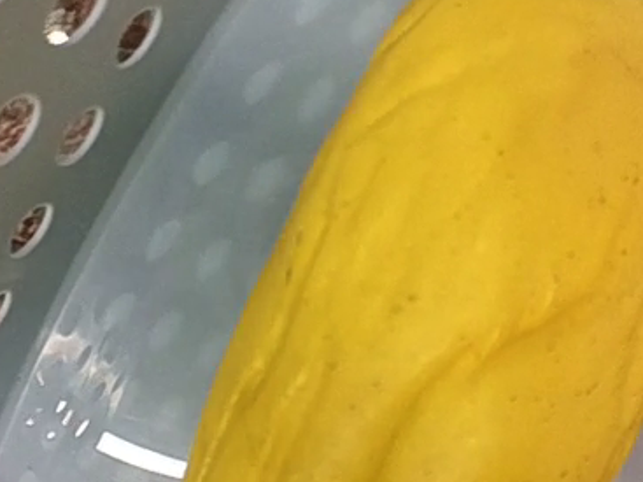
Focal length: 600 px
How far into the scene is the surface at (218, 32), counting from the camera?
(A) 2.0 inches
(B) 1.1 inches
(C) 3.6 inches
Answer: (C)
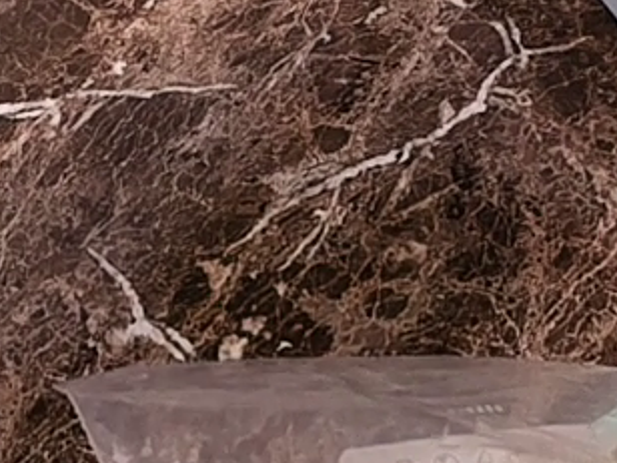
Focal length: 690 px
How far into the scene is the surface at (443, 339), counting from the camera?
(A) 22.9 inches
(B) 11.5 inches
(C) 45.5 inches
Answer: (B)
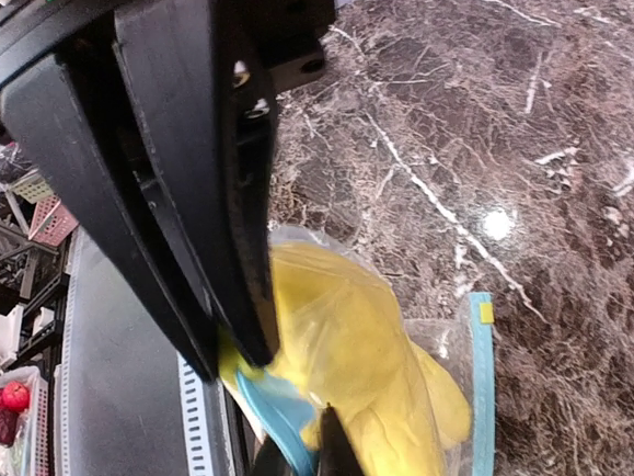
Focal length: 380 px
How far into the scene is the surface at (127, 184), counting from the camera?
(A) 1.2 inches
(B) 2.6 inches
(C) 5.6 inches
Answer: (B)
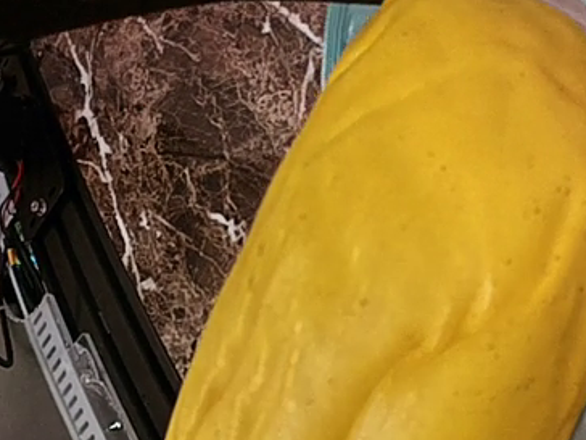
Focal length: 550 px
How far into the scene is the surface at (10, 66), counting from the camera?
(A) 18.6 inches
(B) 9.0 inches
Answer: (A)
